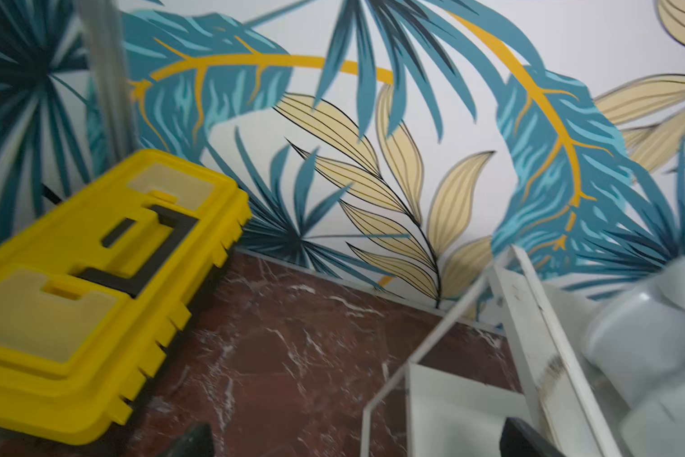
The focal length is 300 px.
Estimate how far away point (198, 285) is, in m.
0.385
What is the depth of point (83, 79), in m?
0.412
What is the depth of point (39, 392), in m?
0.233
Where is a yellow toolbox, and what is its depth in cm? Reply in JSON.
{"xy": [51, 326], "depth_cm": 26.5}
